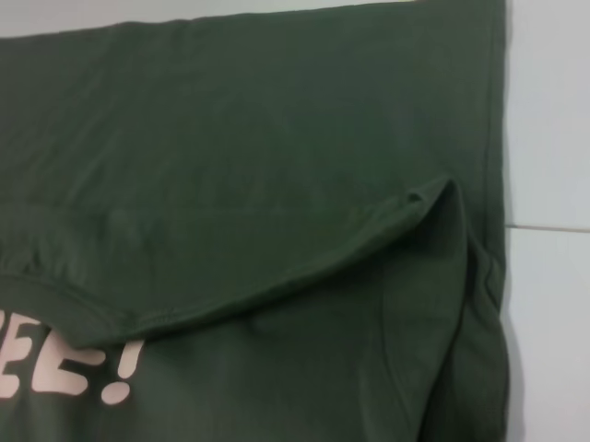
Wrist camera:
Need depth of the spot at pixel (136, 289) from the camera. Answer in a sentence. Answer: The camera sees the spot at pixel (136, 289) at a depth of 32.7 centimetres.
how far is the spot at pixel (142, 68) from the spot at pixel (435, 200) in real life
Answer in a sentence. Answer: The straight-line distance between the spot at pixel (435, 200) and the spot at pixel (142, 68) is 32.1 centimetres.
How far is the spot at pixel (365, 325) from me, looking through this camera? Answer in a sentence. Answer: From the viewpoint of this photo, the spot at pixel (365, 325) is 28.1 centimetres away.
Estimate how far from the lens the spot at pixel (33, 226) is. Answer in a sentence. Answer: From where the picture was taken, the spot at pixel (33, 226) is about 38.2 centimetres away.
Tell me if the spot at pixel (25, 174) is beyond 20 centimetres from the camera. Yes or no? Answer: Yes
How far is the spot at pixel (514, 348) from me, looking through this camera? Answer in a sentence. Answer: The estimated depth of the spot at pixel (514, 348) from the camera is 26.3 centimetres.
